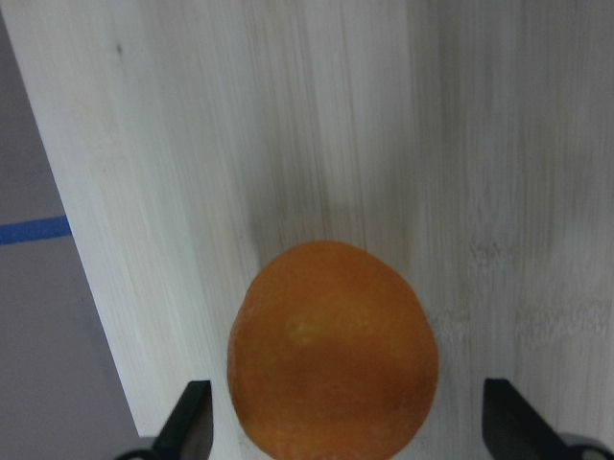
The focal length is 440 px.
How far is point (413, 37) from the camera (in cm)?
15.9
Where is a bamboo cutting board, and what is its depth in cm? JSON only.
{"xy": [223, 133], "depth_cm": 17.7}
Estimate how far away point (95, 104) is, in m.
0.178
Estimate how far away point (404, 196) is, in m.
0.178
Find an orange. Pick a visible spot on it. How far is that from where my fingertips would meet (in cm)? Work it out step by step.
Where the fingertips would meet: at (344, 391), depth ~ 16.0 cm
Orange: at (333, 349), depth ~ 12.7 cm
Ahead = object depth - fingertip depth = 12.7 - 16.0 = -3.3 cm
Right of the fingertips ~ -0.6 cm
Down from the fingertips ~ -2.4 cm
Distance = sqrt(ahead**2 + right**2 + down**2) = sqrt((-3.3)**2 + (-0.6)**2 + (-2.4)**2) = 4.1 cm
